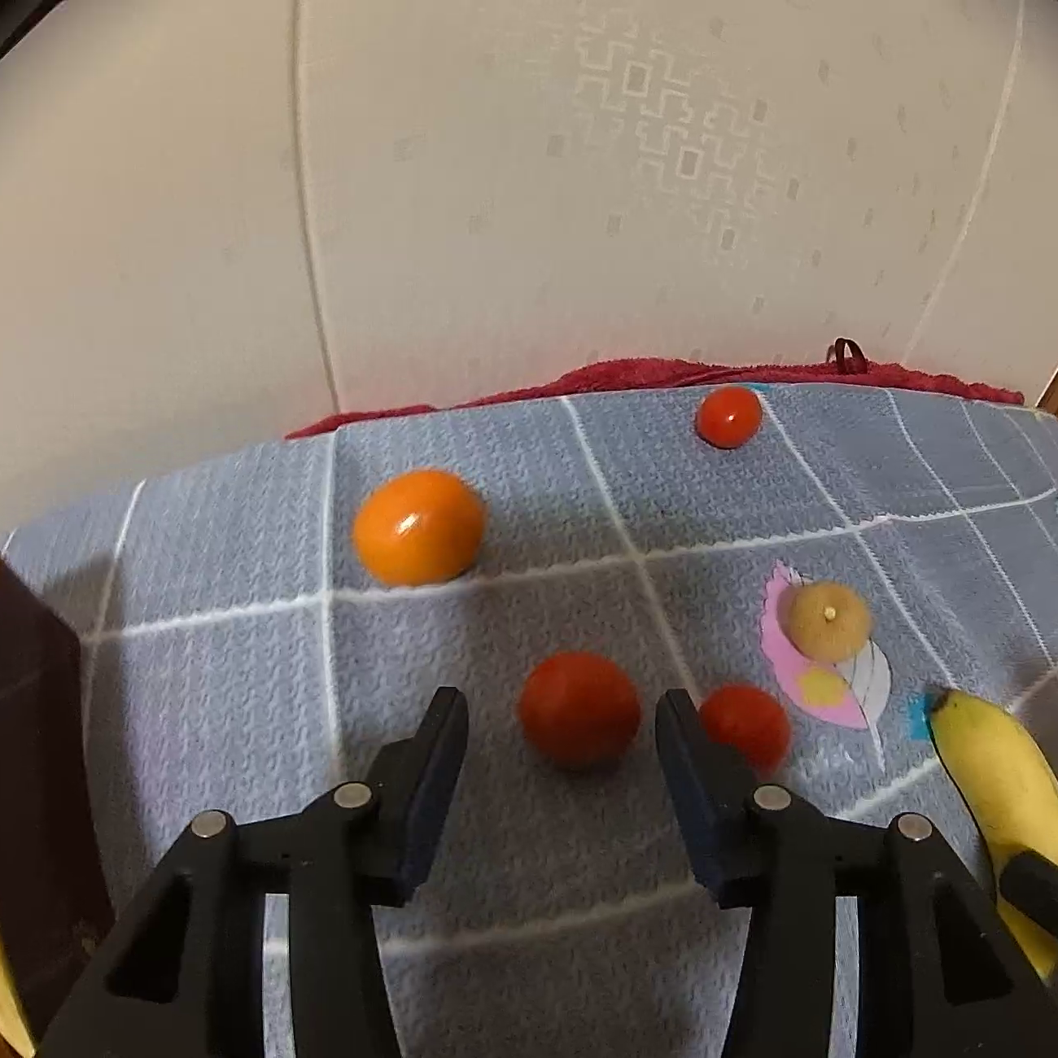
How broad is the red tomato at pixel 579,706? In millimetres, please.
approx. 30 millimetres

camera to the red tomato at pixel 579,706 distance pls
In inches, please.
approx. 4.4 inches

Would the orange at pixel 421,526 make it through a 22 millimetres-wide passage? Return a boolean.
false

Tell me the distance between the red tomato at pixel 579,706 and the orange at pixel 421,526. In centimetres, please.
approx. 6.8 centimetres

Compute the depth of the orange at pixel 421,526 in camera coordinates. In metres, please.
approx. 0.138 metres

